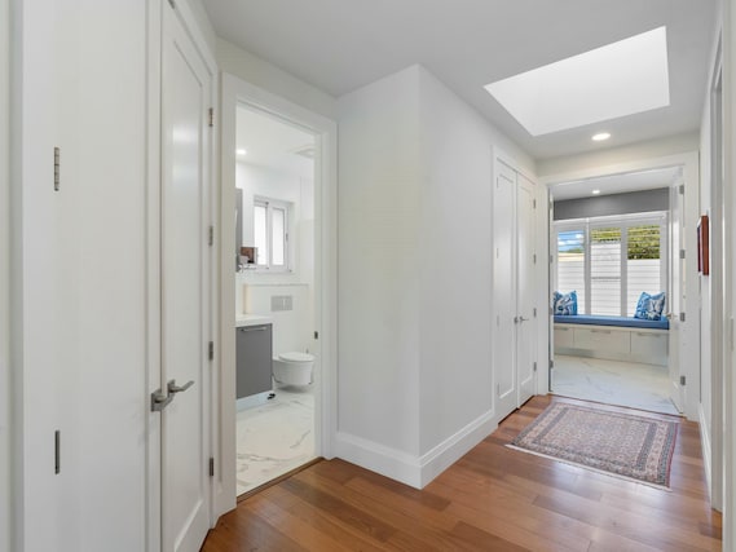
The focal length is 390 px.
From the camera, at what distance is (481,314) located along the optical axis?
128 inches

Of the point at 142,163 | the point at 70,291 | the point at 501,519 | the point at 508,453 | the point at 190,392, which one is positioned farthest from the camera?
the point at 508,453

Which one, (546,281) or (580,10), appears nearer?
(580,10)

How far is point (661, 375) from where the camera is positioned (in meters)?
5.46

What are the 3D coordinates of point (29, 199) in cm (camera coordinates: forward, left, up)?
(72, 66, 15)

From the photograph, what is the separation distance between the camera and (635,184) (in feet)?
20.1

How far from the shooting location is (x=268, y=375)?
3958mm

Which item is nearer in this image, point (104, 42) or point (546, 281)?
point (104, 42)

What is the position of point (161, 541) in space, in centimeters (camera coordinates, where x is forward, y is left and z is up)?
(141, 77, -99)

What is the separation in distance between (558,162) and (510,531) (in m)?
3.80

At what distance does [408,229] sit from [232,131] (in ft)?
3.96

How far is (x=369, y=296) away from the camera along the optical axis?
2708 millimetres

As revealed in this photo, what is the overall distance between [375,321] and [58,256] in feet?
6.59

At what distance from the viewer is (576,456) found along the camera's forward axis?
2.90m

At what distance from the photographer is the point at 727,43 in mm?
1490

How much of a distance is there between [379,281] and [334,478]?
1.33 metres

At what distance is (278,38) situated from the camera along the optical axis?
85.0 inches

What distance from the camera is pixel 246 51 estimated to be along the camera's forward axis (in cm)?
227

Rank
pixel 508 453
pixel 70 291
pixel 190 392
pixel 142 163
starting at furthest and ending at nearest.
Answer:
pixel 508 453 → pixel 190 392 → pixel 142 163 → pixel 70 291

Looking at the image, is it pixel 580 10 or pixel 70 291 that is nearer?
pixel 70 291

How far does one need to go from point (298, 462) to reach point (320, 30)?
276cm

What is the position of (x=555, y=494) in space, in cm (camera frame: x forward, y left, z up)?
(240, -113, -133)

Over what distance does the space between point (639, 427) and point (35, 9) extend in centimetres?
451
